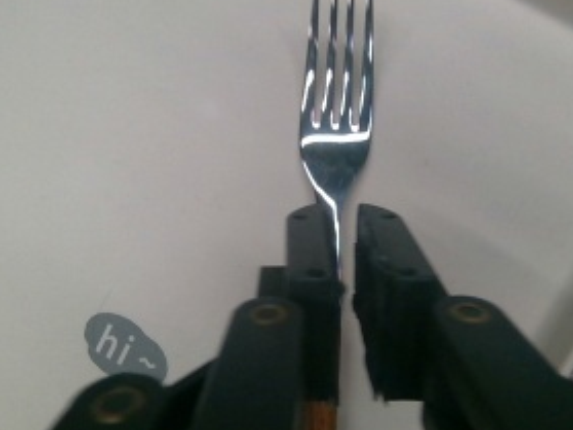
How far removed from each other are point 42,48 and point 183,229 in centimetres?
9.1

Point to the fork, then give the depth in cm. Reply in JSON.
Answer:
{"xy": [335, 99], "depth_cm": 15.4}

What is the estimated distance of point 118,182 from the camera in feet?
0.524

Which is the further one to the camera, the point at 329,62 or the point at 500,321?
the point at 329,62

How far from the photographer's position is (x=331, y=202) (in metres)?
0.149

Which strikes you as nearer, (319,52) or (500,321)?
(500,321)

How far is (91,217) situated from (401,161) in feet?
0.358

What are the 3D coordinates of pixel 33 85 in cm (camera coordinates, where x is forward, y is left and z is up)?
(16.9, 9.5, 4.9)

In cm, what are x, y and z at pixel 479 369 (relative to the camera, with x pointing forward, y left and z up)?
(5.7, -2.5, -2.0)

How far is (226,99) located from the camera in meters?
0.159

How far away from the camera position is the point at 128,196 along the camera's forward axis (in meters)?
0.158

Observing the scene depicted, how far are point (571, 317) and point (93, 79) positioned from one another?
181mm

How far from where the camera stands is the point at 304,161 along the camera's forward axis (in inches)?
5.98

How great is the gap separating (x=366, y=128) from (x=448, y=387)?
102 mm

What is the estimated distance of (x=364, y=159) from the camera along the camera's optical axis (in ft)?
0.491

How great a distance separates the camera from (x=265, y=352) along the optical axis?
0.206 feet

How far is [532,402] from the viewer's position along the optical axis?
5.1 cm
